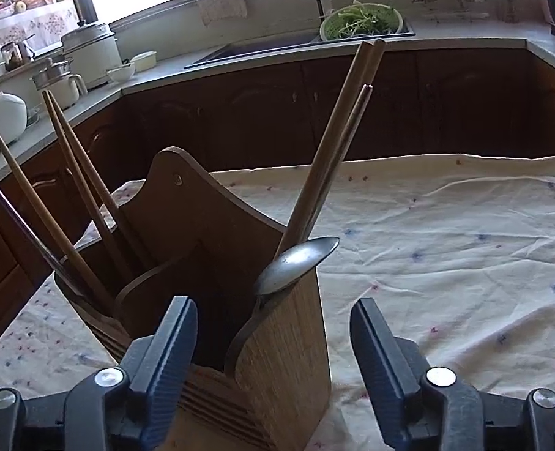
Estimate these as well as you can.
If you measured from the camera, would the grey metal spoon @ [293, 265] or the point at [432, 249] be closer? the grey metal spoon @ [293, 265]
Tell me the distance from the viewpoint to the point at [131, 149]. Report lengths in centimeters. ~139.8 centimeters
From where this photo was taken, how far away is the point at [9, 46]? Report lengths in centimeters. ~127.1 centimeters
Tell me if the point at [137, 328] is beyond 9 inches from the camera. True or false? false
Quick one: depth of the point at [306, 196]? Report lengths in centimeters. ~13.8 centimeters
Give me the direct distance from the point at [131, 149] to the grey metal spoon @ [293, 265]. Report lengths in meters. ~1.433 meters
